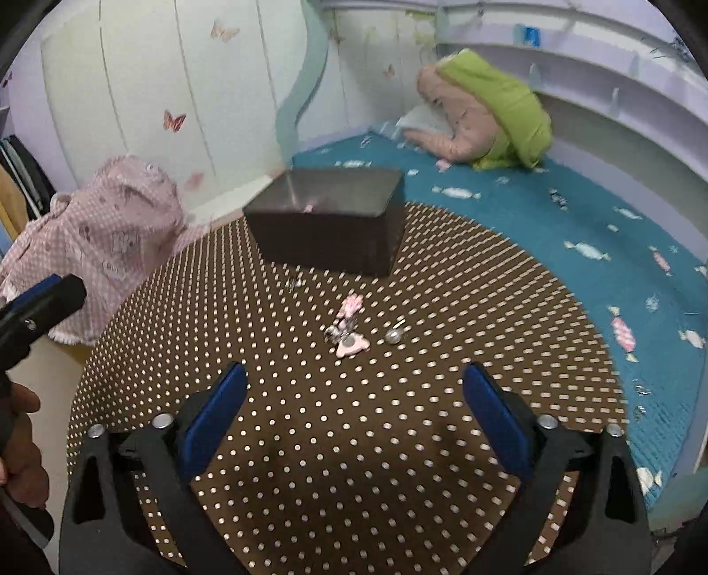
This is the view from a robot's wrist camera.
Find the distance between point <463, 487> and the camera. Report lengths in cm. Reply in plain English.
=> Seen from the camera, point <463, 487> lies at a depth of 12.2 cm.
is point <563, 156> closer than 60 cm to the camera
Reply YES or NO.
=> NO
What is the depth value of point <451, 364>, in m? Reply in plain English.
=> From the lens, point <451, 364> is about 0.184 m away.
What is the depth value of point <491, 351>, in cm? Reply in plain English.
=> Point <491, 351> lies at roughly 18.4 cm from the camera.
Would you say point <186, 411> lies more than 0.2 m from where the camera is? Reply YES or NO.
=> NO
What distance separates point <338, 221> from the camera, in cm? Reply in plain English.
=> The depth of point <338, 221> is 21.9 cm.
